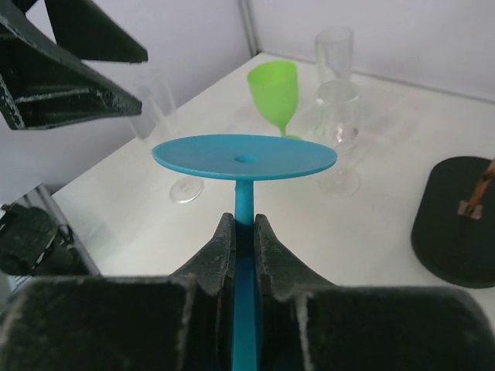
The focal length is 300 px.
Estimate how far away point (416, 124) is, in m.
0.575
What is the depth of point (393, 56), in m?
0.679
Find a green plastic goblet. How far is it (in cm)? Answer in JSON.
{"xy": [271, 89], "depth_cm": 47.0}
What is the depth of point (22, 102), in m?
0.199
